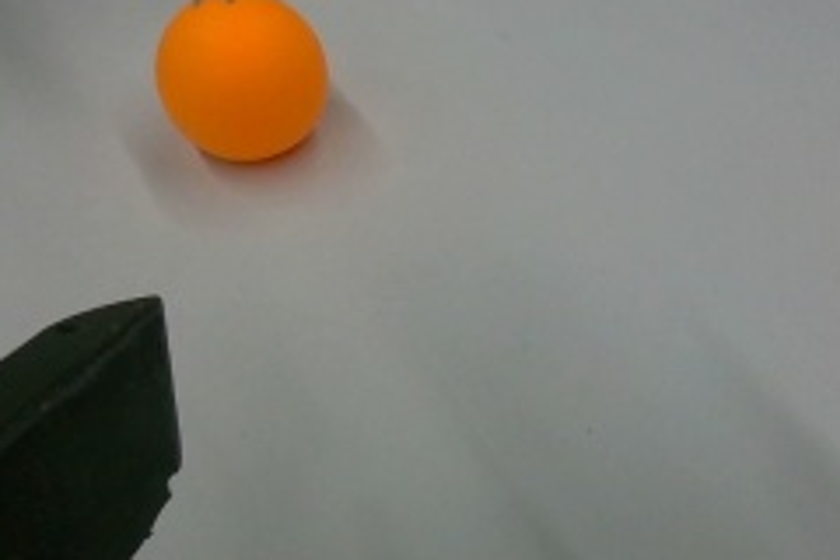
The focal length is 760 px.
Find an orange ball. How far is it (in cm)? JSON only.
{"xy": [239, 61], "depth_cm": 16.6}
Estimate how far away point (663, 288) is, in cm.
17.9
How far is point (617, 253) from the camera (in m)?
0.184
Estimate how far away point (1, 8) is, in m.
0.222
